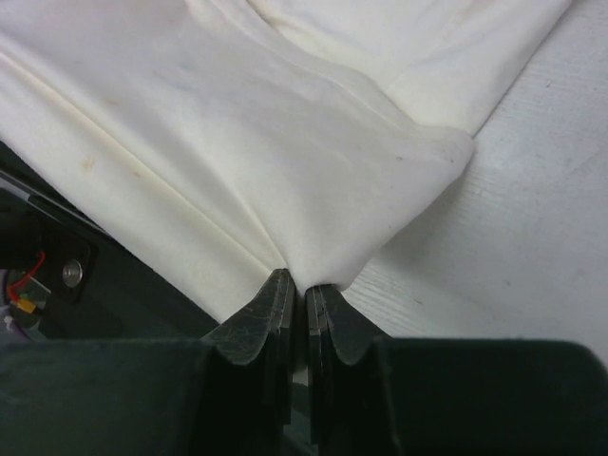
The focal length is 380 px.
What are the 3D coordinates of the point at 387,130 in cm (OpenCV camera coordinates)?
(5.4, -6.1, 23.8)

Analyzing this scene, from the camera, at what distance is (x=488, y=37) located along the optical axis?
0.247m

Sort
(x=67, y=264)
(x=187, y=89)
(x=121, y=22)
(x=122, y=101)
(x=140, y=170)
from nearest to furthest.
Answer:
1. (x=140, y=170)
2. (x=122, y=101)
3. (x=187, y=89)
4. (x=121, y=22)
5. (x=67, y=264)

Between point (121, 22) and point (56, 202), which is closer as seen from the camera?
point (121, 22)

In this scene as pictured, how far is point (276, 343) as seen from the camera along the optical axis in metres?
0.075

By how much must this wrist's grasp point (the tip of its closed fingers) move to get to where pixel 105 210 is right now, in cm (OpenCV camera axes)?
(-8.6, -2.6, 1.9)

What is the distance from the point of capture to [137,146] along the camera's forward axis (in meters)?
0.179

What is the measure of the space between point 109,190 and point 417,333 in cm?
21.2

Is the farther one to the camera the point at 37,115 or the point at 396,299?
the point at 396,299

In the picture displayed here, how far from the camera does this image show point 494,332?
9.49 inches

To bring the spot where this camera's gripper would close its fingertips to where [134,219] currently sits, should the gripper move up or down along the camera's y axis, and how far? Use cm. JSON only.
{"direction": "up", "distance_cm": 2.2}

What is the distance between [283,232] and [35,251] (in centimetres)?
38.8

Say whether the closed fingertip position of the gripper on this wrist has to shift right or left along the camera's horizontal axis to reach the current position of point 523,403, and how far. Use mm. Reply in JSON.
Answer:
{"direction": "right", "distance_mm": 20}

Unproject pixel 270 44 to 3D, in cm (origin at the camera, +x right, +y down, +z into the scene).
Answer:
(-2.4, -13.5, 27.6)

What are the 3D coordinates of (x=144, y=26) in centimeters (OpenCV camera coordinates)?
(-10.9, -13.9, 25.7)

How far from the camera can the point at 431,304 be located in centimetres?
25.8

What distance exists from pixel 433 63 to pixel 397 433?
274 millimetres

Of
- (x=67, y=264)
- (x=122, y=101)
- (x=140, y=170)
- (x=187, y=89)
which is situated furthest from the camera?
(x=67, y=264)

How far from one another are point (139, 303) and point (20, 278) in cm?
18.1

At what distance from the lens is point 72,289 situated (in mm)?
401

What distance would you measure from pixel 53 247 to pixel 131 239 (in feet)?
1.061

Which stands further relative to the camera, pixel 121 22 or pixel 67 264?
pixel 67 264

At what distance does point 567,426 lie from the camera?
0.090ft

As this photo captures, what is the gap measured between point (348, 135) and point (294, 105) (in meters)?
0.039

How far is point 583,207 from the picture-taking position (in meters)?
0.226

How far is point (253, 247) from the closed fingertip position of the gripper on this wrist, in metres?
0.022

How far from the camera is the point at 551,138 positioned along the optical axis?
0.770 feet
